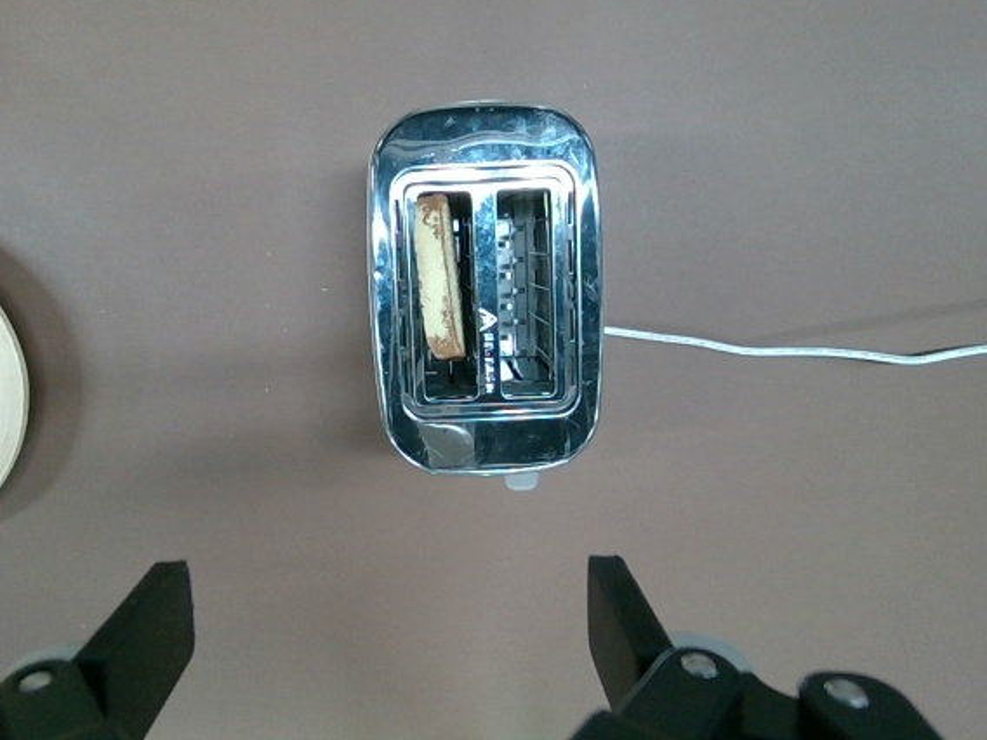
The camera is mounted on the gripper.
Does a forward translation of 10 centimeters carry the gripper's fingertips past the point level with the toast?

no

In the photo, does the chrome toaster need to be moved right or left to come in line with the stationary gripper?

left

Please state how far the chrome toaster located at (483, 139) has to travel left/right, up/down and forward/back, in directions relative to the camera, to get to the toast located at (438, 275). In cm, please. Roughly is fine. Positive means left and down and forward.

[3, 9, -3]

